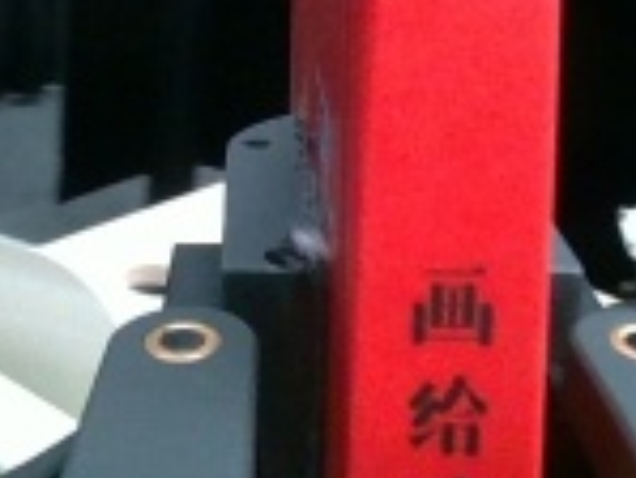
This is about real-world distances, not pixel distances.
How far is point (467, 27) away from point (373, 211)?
13 mm

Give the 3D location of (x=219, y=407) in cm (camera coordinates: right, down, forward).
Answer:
(-0.7, 1.2, 6.7)

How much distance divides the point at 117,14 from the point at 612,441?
1.793 m

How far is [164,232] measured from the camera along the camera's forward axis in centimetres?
72.6

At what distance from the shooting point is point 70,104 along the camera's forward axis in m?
1.763

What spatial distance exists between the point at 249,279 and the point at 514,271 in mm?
30

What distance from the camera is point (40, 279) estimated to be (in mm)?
313

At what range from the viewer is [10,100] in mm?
2820

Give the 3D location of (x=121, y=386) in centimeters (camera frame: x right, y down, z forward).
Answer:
(-1.4, 1.1, 6.9)

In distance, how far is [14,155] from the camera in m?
2.526

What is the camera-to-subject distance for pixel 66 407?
1.049 feet

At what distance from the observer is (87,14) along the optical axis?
1.701 m

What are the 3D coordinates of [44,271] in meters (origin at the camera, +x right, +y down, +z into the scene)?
(-0.092, 0.010, 0.312)

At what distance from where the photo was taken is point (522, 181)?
0.200 feet

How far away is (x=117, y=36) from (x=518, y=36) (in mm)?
1806

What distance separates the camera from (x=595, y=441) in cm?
7.0
